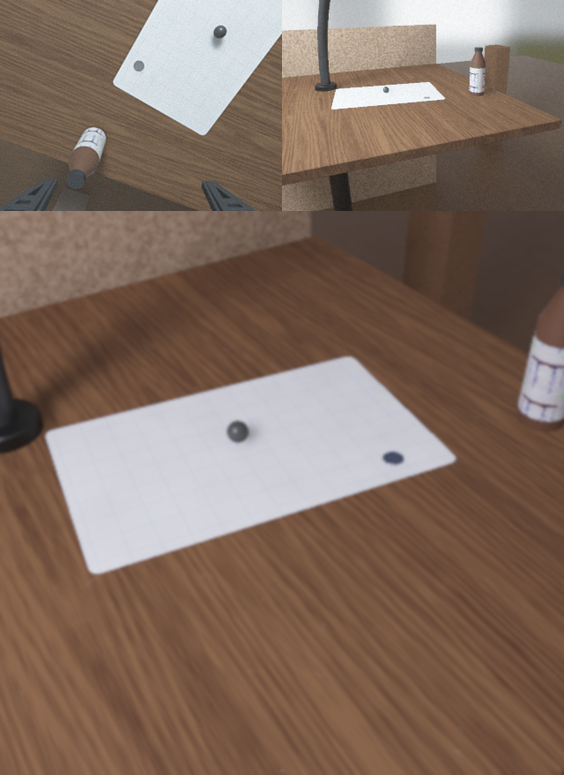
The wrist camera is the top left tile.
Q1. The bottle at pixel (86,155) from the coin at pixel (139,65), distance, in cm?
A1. 22.1 centimeters

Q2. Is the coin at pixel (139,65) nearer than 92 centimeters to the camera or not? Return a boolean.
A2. true

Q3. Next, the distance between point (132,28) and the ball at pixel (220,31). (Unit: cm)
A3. 17.7 centimeters

